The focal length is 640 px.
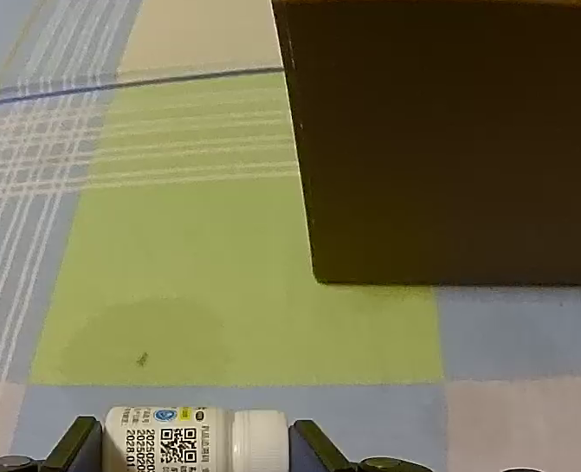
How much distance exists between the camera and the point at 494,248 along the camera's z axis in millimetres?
211

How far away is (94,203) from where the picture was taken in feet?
0.90

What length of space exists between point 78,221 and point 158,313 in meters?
0.07

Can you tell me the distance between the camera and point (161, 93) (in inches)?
12.56

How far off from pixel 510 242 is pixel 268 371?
0.302ft

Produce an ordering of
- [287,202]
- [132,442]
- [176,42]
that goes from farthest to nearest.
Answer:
[176,42], [287,202], [132,442]

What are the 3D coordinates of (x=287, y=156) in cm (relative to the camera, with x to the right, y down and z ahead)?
(-0.1, -3.5, 28.2)

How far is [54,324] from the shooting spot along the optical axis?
236 millimetres

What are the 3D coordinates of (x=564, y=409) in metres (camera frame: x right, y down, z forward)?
(0.092, 0.055, 0.196)

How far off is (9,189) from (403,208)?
190 millimetres

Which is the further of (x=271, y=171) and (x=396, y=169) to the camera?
(x=271, y=171)

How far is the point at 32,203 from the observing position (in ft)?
0.92

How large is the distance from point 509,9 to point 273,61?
0.20m

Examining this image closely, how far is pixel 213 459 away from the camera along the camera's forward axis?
0.13 metres

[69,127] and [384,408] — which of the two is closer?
[384,408]

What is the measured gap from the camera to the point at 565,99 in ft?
0.52

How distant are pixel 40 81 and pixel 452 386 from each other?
271 mm

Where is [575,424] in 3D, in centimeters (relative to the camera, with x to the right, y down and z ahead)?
(9.5, 5.9, 19.2)

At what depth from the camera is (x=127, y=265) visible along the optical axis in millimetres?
251

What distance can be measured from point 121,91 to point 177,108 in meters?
0.04

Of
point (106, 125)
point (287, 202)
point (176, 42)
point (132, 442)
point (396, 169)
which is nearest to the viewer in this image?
point (132, 442)

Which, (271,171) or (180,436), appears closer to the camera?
(180,436)

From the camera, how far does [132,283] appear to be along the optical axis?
245 mm
